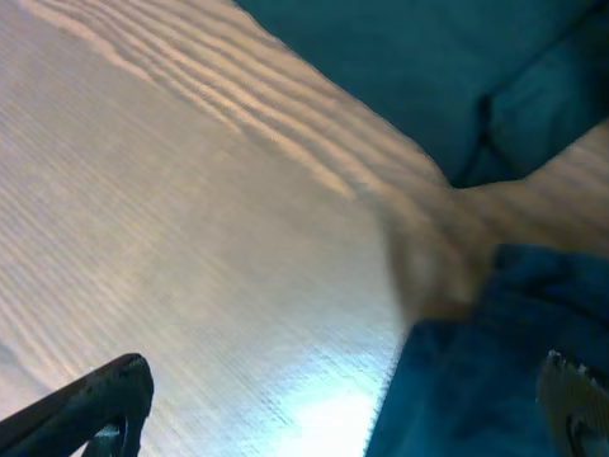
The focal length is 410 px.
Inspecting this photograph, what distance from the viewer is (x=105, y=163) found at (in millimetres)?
274

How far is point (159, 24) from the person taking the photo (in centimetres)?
27.9

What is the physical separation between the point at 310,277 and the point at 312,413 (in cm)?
6.4

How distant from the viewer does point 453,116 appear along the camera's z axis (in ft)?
0.51

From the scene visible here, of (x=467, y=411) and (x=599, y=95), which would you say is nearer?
(x=599, y=95)

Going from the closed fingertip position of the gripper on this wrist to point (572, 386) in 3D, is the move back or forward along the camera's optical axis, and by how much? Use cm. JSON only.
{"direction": "back", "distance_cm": 1.8}

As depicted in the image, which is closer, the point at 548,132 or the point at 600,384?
the point at 600,384

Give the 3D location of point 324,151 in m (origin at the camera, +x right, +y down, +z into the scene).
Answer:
(0.011, -0.040, 0.217)

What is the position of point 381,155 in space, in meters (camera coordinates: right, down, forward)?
(0.039, -0.037, 0.204)

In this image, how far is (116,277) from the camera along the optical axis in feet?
0.83

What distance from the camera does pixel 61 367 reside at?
0.845 feet

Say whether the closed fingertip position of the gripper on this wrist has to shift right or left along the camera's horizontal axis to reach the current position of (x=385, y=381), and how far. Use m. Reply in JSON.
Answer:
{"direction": "right", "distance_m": 0.028}

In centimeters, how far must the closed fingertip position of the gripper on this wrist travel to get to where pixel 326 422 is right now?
11.2

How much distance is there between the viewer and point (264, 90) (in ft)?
0.78

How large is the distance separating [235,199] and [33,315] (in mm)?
154

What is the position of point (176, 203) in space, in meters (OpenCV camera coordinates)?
(-0.073, -0.014, 0.247)

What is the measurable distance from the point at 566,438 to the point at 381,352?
0.11m

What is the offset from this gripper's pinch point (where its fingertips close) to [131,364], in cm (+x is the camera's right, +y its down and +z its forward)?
(-4.6, -0.5, -0.3)

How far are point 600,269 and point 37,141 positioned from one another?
1.137 feet

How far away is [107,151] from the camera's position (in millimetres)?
275

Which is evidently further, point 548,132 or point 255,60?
point 255,60

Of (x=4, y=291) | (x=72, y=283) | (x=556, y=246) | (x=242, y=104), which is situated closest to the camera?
(x=556, y=246)

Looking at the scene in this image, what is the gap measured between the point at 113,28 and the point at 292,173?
0.18 metres

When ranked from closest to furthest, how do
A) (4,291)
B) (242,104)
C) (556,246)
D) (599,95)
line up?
(599,95) → (556,246) → (242,104) → (4,291)

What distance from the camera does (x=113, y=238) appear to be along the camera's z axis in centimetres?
26.0

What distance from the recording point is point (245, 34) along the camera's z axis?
0.25m

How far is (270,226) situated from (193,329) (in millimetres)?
69
